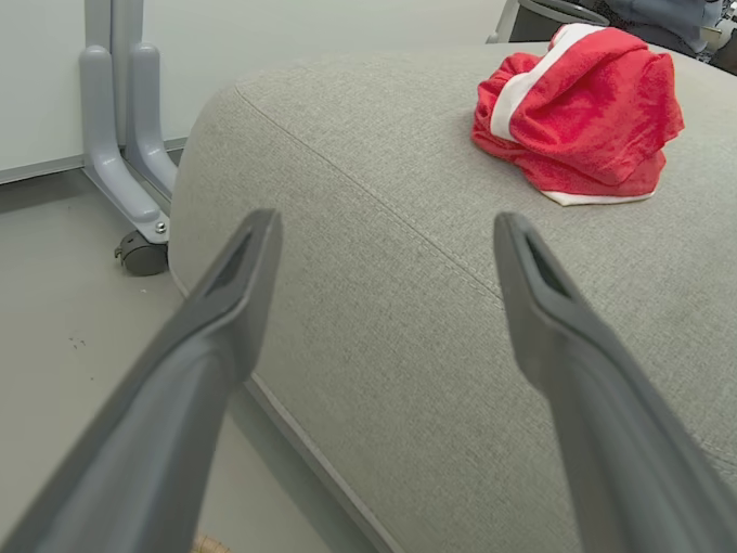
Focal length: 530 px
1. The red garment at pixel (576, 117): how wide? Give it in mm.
132 millimeters
